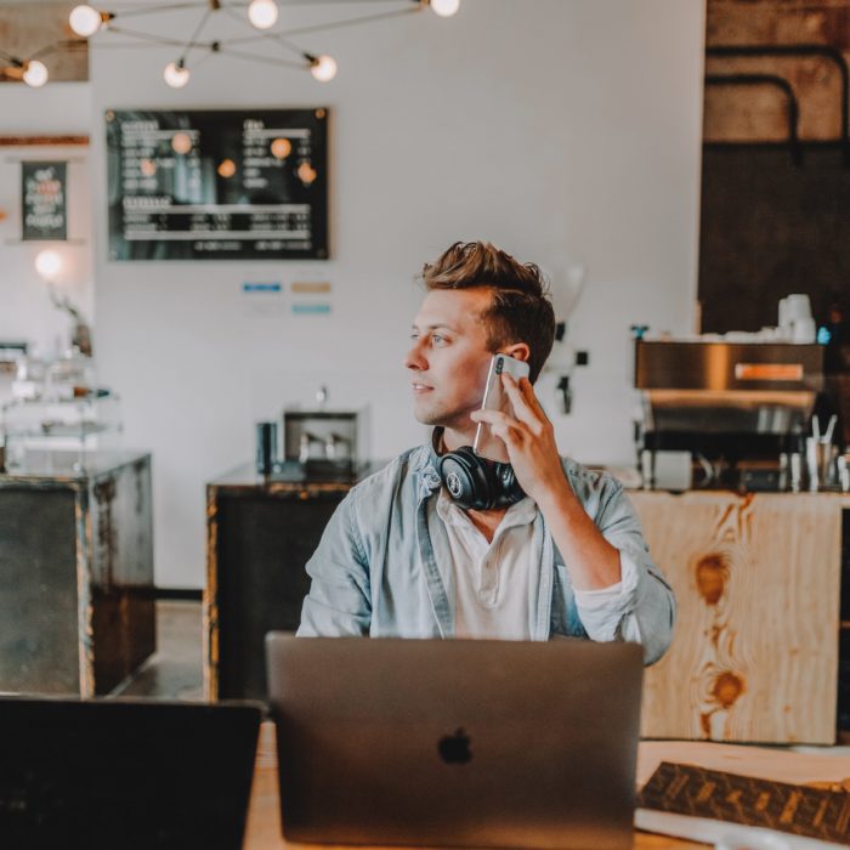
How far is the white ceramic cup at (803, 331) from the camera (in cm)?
317.6
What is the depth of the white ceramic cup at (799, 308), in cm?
328.9
